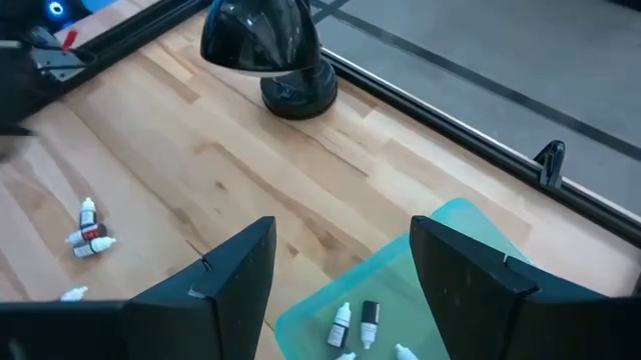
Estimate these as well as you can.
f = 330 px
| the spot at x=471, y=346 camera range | 7.7 centimeters |
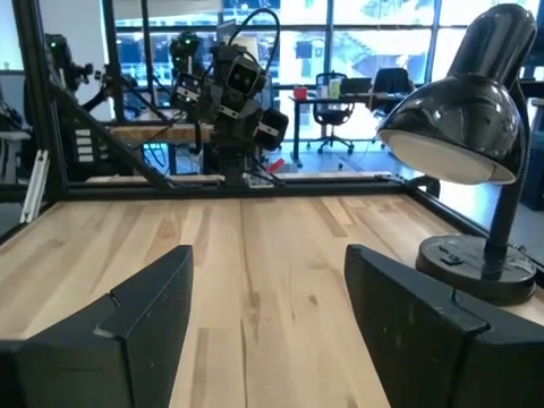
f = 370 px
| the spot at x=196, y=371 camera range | 31.8 centimeters |
